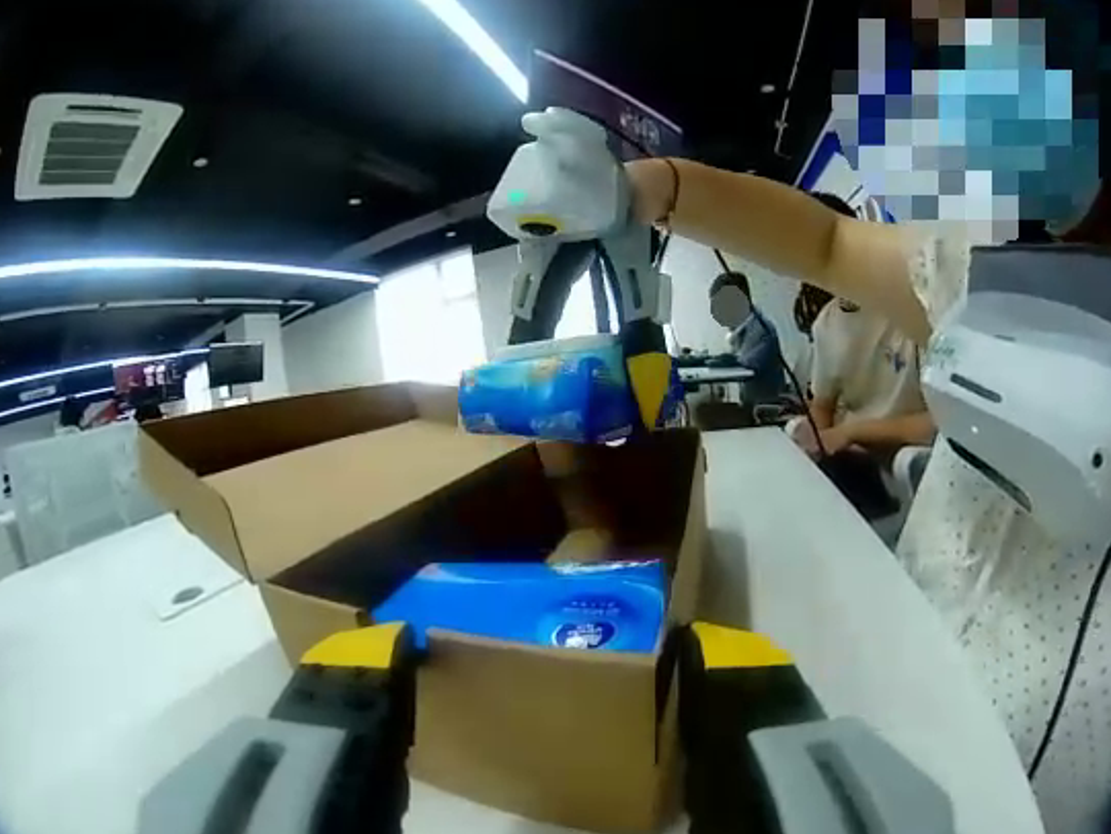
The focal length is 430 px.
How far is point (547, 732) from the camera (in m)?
0.100
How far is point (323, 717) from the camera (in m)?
0.065
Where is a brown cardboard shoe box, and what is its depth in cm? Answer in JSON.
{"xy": [335, 491], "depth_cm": 23.3}
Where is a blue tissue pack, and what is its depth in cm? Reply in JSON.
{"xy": [563, 389], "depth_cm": 23.1}
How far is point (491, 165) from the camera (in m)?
3.229
